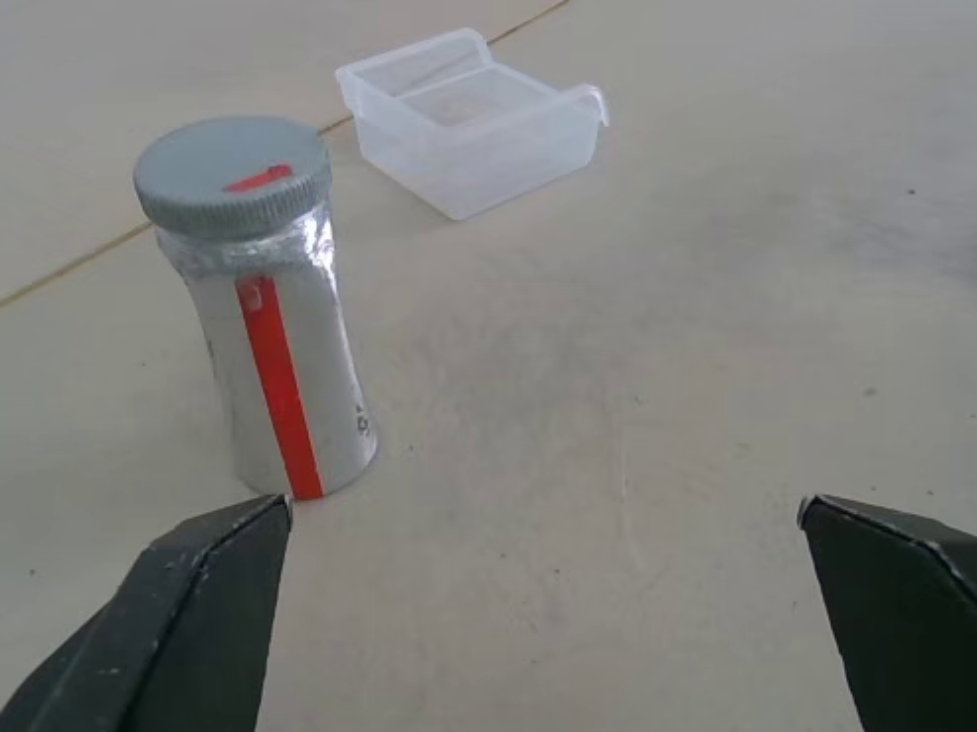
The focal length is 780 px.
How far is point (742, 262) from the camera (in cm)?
33.7
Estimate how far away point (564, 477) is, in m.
0.256
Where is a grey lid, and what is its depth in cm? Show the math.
Position in the image: (230, 179)
Edges: (133, 178), (331, 178)
Apparent size = 331 − 133 = 198 px
Physical size ≈ 4.9 cm
Distance = focal length × physical size / apparent size = 780 × 4.9 / 198 = 19.3 cm
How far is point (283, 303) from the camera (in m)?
0.212
